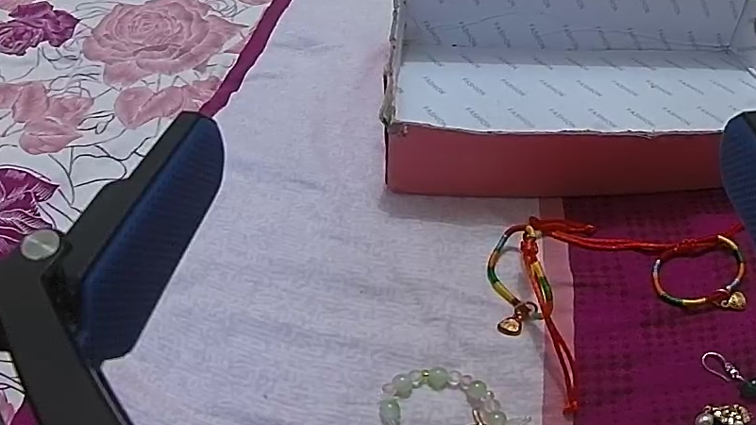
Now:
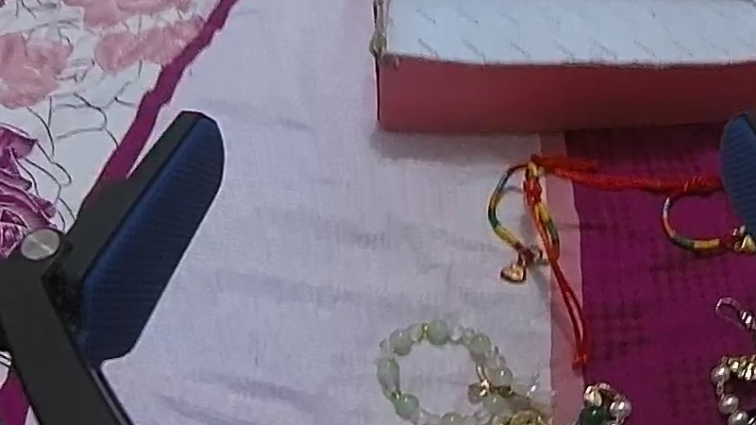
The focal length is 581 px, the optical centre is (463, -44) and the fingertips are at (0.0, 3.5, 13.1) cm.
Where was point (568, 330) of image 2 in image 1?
[560, 379]
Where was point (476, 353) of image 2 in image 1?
[473, 398]
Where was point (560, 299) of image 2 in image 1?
[553, 351]
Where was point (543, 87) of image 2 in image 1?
[543, 154]
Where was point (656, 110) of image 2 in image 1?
[650, 176]
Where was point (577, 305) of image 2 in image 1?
[569, 356]
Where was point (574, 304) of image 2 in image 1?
[566, 355]
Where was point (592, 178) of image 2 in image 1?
[587, 240]
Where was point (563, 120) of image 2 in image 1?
[562, 185]
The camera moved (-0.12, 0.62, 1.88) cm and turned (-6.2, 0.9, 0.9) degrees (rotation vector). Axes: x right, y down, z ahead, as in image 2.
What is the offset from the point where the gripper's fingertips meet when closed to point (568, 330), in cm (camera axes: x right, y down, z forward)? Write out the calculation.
Match in image 1: (560, 379)
Lens distortion: too large to triangulate
Depth ≈ 18.3 cm
Right of the camera ≈ 3.9 cm
Down from the camera ≈ 14.0 cm
Offset = (right, down, depth) - fingertips = (3.9, 14.0, 18.3) - (0.0, 3.5, 13.1) = (3.9, 10.5, 5.2) cm
Between the fingers? no
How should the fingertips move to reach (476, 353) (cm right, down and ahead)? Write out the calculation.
Match in image 1: (473, 398)
Lens distortion: too large to triangulate
Depth ≈ 17.4 cm
Right of the camera ≈ 0.5 cm
Down from the camera ≈ 14.3 cm
Offset = (right, down, depth) - fingertips = (0.5, 14.3, 17.4) - (0.0, 3.5, 13.1) = (0.5, 10.8, 4.3) cm
Between the fingers? no
